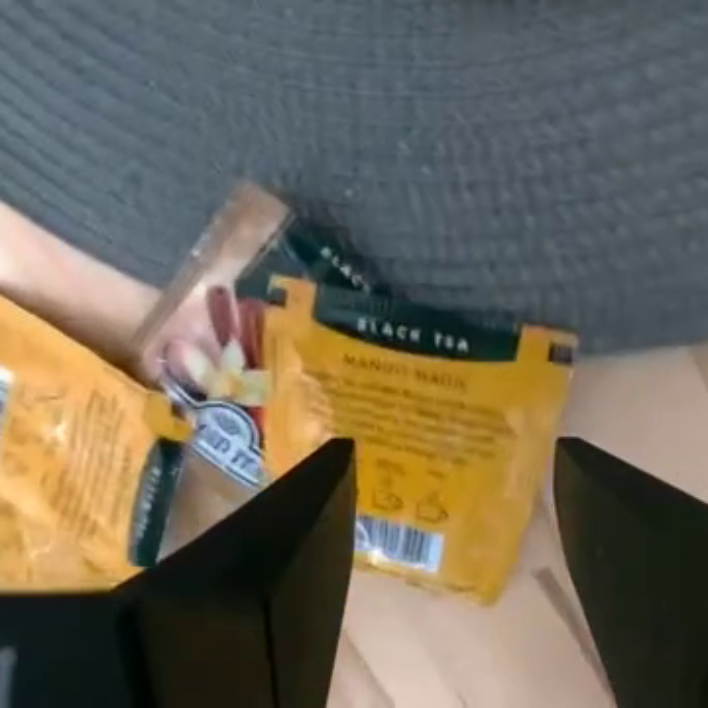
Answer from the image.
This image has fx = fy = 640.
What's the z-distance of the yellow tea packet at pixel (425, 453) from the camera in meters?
0.144 meters.

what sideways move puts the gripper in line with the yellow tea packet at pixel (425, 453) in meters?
Left: 0.005 meters.

